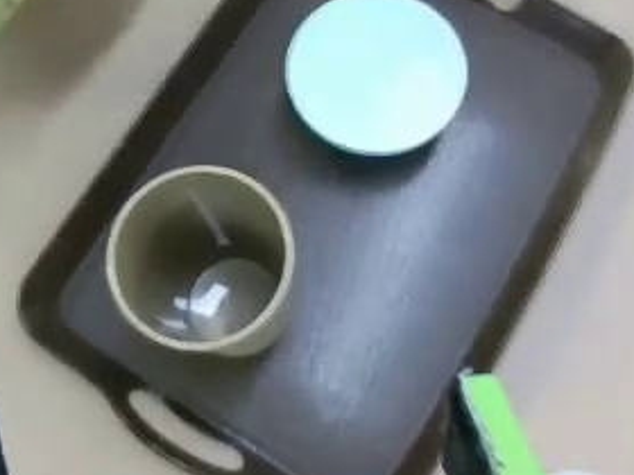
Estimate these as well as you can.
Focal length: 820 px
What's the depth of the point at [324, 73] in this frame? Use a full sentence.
The range from the camera to the point at [324, 73] is 51.6 cm.
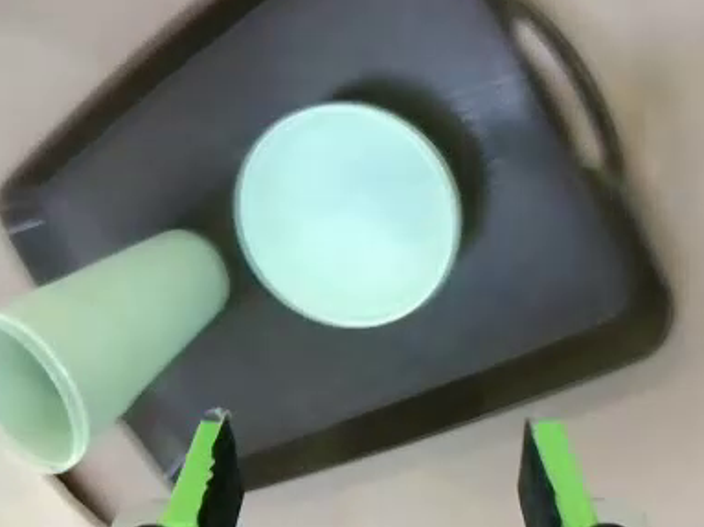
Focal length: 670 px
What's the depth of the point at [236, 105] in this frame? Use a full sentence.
The range from the camera to the point at [236, 105] is 38.6 cm.
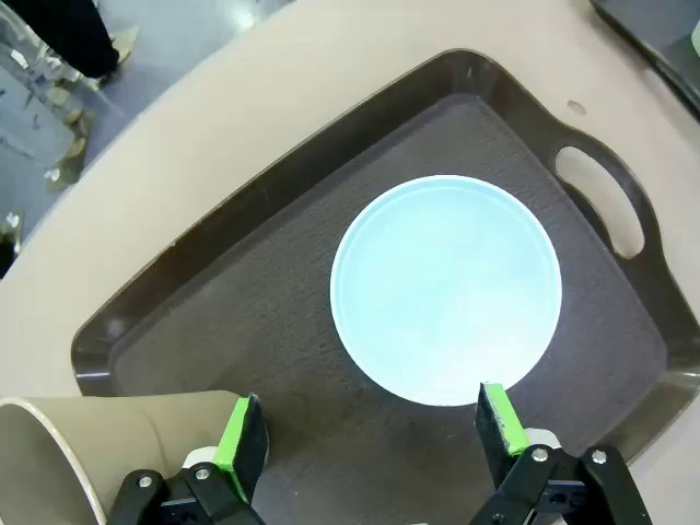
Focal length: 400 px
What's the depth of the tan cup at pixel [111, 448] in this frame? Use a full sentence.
The range from the camera to the tan cup at pixel [111, 448] is 10.5 cm.
